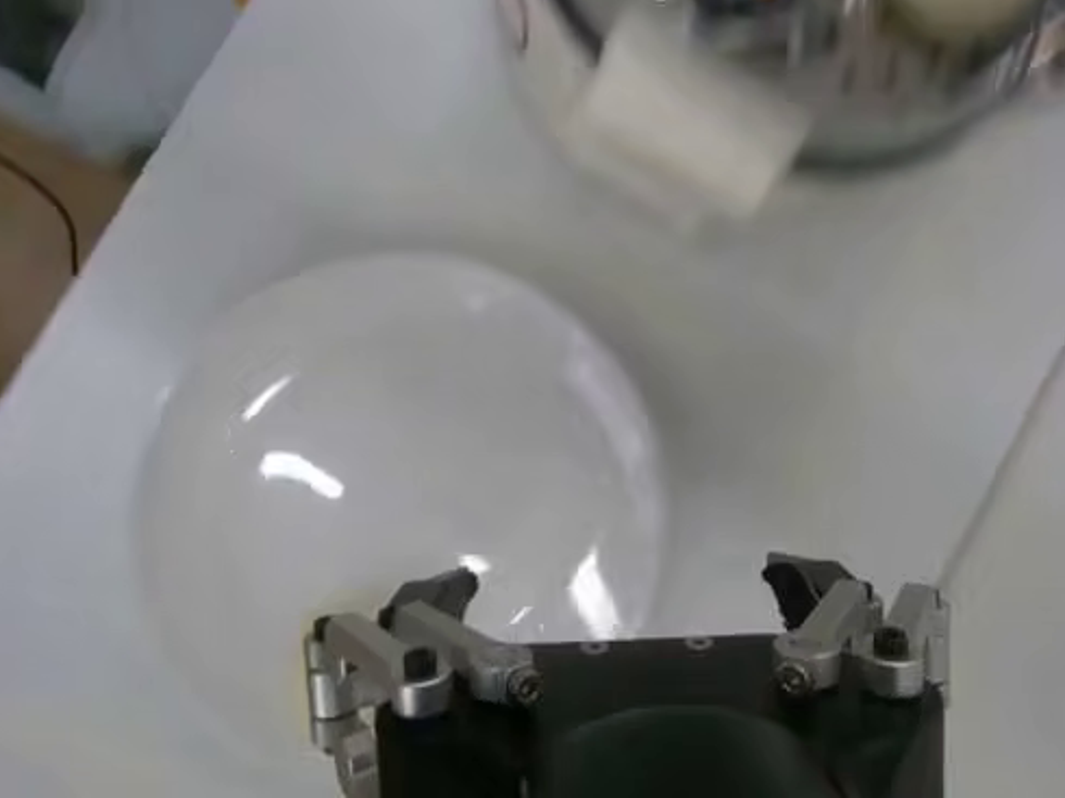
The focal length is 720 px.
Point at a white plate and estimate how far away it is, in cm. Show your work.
Location: (407, 427)
Edge pixels: (142, 567), (635, 395)
Size in the image = √((635 - 142)² + (567 - 395)²) = 522 px
Real size ≈ 31.1 cm
Depth = focal length · real size / size in the image = 720 · 31.1 / 522 = 42.9 cm
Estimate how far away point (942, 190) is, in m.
0.518
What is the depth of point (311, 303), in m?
0.418
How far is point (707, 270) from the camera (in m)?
0.485
